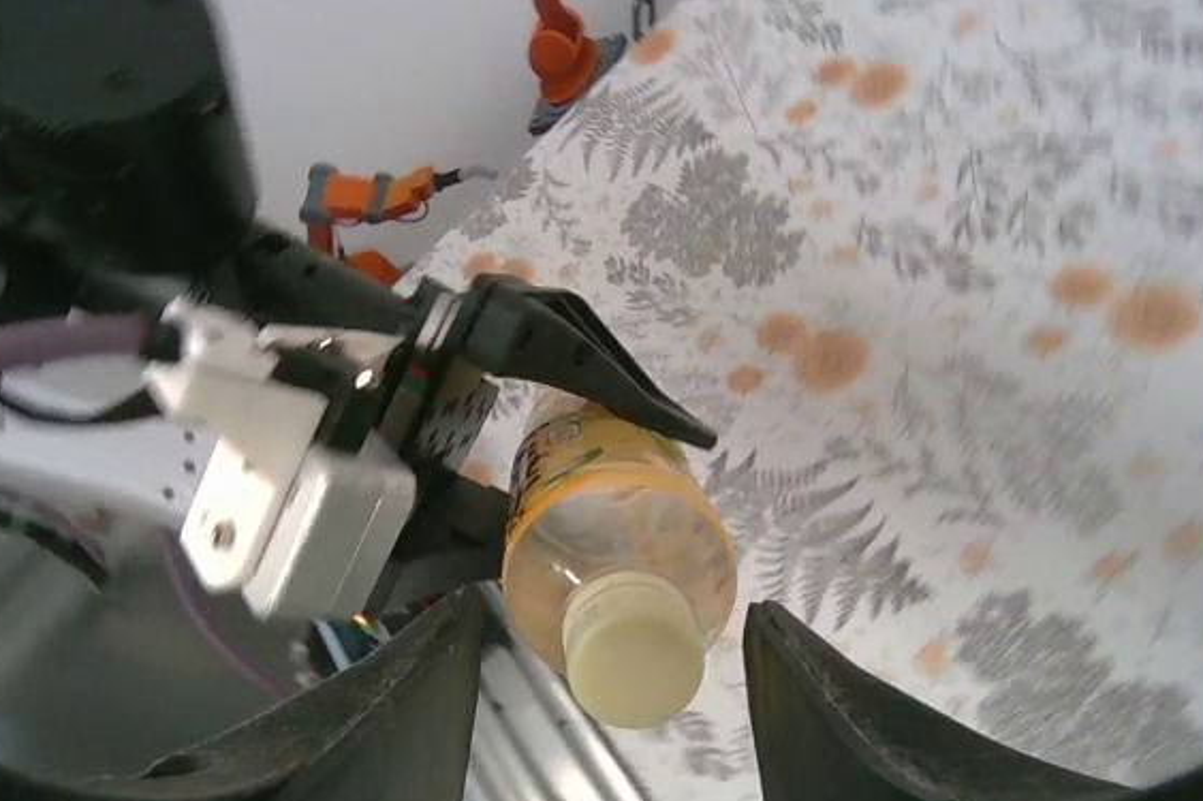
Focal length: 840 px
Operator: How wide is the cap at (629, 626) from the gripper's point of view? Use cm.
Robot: 2.9 centimeters
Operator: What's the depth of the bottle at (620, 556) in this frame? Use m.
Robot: 0.208 meters
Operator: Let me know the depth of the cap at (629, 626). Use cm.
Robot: 17.6 centimeters
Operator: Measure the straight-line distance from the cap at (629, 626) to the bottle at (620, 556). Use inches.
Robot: 1.3 inches
